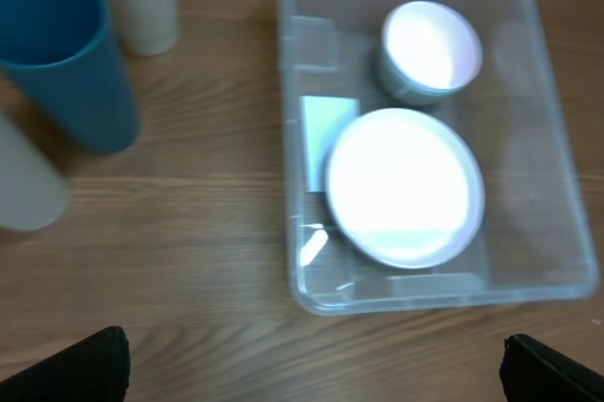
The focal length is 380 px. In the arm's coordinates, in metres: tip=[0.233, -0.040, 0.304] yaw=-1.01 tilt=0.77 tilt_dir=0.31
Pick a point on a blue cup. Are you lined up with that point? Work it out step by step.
Blue cup: at (43, 39)
Where the gripper would land, going straight down: (244, 327)
Error right in the image ≈ -0.189 m
Error up in the image ≈ 0.233 m
Image right, in the arm's axes = (cos(yaw), sin(yaw)) = (cos(-1.01), sin(-1.01)) = (0.532, -0.847)
Image up, in the arm's axes = (-sin(yaw), cos(yaw)) = (0.847, 0.532)
Move = error right × image right + error up × image up = -0.189 × (0.532, -0.847) + 0.233 × (0.847, 0.532) = (0.097, 0.284) m
New position = tip + move = (0.233, -0.040) + (0.097, 0.284) = (0.330, 0.244) m
Length of the move = √(0.097² + 0.284²) = 0.300 m
Lined up (within 0.02 m)? 0.300 ≥ 0.02, so no
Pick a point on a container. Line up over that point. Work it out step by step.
Container: at (526, 261)
Where the gripper would land, going straight down: (244, 327)
Error right in the image ≈ 0.290 m
Error up in the image ≈ 0.071 m
Image right, in the arm's axes = (cos(yaw), sin(yaw)) = (cos(-1.01), sin(-1.01)) = (0.532, -0.847)
Image up, in the arm's axes = (-sin(yaw), cos(yaw)) = (0.847, 0.532)
Move = error right × image right + error up × image up = 0.290 × (0.532, -0.847) + 0.071 × (0.847, 0.532) = (0.214, -0.208) m
New position = tip + move = (0.233, -0.040) + (0.214, -0.208) = (0.447, -0.248) m
Length of the move = √(0.214² + (-0.208)²) = 0.298 m
Lined up already (within 0.02 m)? 0.298 ≥ 0.02, so no
